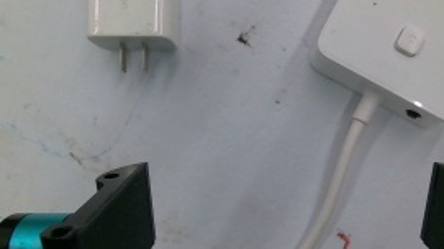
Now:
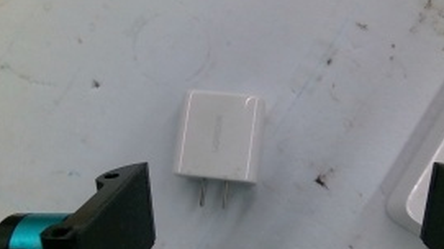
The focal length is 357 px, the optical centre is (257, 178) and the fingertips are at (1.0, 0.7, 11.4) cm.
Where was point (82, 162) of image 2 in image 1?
[4, 45]
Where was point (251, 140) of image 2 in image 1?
out of view
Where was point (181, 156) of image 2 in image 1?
[93, 18]
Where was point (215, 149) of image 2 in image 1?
[124, 6]
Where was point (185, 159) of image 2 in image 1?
[98, 21]
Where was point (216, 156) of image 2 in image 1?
[126, 13]
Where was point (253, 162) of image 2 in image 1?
[164, 17]
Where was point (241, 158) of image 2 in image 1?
[150, 11]
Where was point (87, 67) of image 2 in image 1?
out of view
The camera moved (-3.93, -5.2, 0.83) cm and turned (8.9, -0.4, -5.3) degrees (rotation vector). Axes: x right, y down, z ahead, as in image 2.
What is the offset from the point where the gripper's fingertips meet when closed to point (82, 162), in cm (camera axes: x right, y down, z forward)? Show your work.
In image 1: (4, 45)
Lens distortion: small
Corrected for the turn = (4, 45) rotated by (-8.9, 0.4, 5.3) degrees = (30, 84)
Parallax in y = 84 - 162 = -78 px
Pixels from centre = 84 - 178 = -94 px
Depth = (focal length × move down - pixels from centre × move ahead) / parallax = (357 × (-5.2) - (-94) × 0.83) / (-78) = (-1856.4 - (-78.02)) / (-78) = -1778.38 / (-78) = 22.8 cm
Right of the camera = (x - centre x) × depth / focal length = (82 - 257) × 22.8 / 357 = -11.2 cm
Down from the camera = (y - centre y) × depth / focal length = (162 - 178) × 22.8 / 357 = -1.0 cm
Offset = (right, down, depth) - fingertips = (-11.2, -1.0, 22.8) - (1.0, 0.7, 11.4) = (-12.2, -1.7, 11.4) cm
Between the fingers? no
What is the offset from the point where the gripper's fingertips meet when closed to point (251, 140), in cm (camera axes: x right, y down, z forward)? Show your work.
In image 1: out of view, so can't triangulate
Depth ≈ 19.4 cm
Right of the camera = (x - centre x) × depth / focal length = (251 - 257) × 19.4 / 357 = -0.3 cm
Down from the camera = (y - centre y) × depth / focal length = (140 - 178) × 19.4 / 357 = -2.1 cm
Offset = (right, down, depth) - fingertips = (-0.3, -2.1, 19.4) - (1.0, 0.7, 11.4) = (-1.3, -2.8, 8.0) cm
Between the fingers? no
